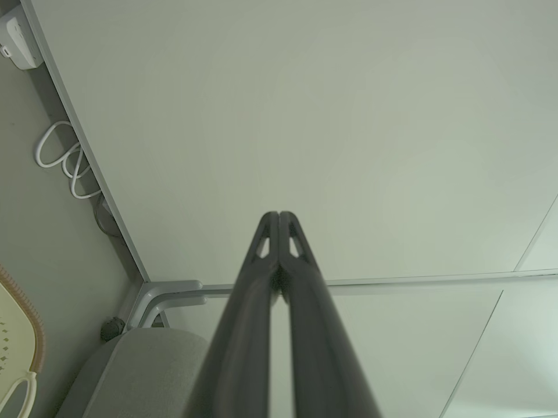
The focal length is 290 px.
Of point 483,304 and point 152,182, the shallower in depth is point 152,182.
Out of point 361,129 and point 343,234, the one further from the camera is point 343,234.
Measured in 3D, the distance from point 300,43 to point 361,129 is 22 cm.
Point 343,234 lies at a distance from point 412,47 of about 48 cm.
